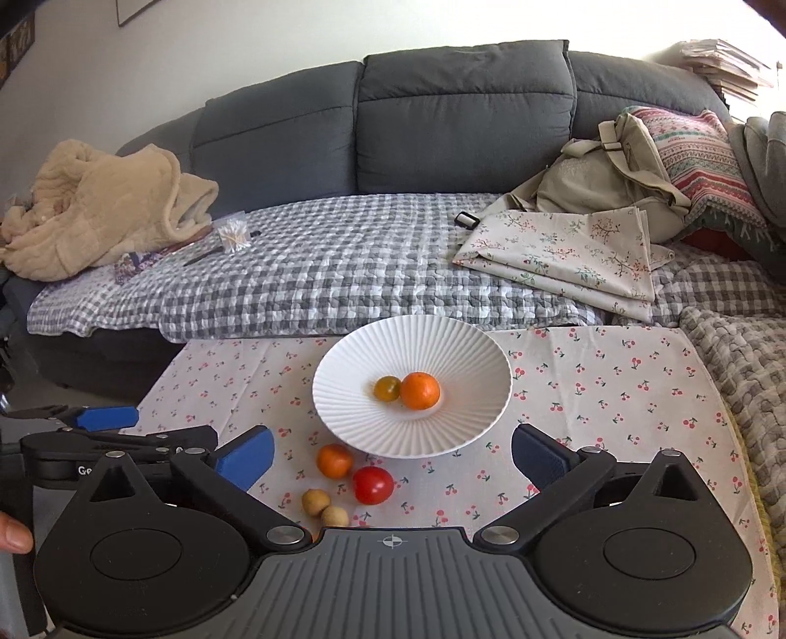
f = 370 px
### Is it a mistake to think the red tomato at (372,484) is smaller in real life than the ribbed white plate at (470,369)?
no

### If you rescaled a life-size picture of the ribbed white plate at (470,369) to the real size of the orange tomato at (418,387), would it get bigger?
no

